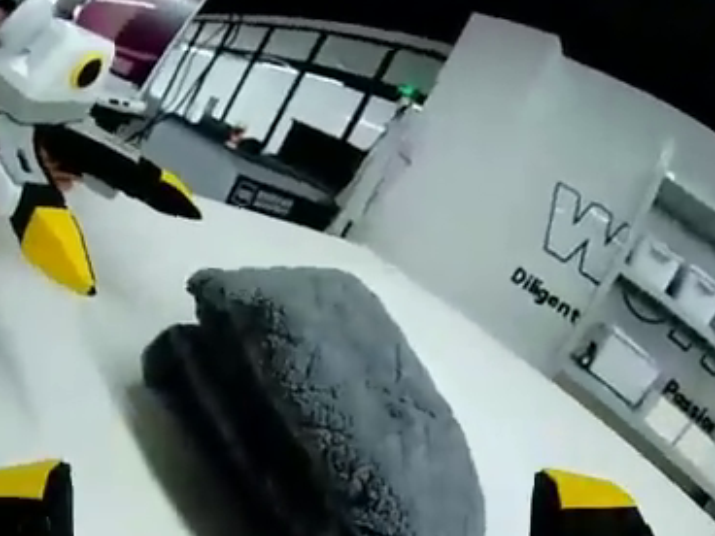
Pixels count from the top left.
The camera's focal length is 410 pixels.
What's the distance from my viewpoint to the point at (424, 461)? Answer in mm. About 154 millimeters from the camera.
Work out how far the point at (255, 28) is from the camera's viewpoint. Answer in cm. 481.3 centimeters.
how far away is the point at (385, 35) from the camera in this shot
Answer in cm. Estimated at 361.8 centimeters.
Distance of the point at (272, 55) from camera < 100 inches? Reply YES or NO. NO.
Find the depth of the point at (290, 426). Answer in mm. Close to 146 millimeters.
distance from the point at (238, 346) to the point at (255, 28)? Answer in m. Somewhere around 5.851 meters.
